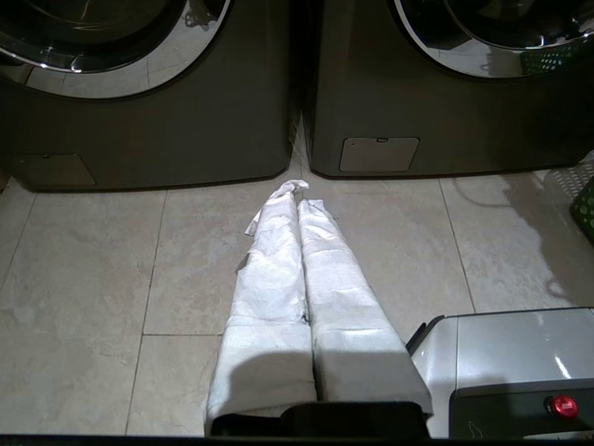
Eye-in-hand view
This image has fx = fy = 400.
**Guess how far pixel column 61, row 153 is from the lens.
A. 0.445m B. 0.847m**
B

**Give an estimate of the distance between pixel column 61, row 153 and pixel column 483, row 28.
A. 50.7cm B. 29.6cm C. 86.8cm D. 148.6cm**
C

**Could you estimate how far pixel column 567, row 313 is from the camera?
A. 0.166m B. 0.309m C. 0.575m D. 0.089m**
C

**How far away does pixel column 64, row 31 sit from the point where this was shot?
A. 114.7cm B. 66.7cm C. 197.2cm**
B

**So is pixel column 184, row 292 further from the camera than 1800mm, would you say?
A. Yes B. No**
B

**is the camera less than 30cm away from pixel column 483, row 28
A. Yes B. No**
B

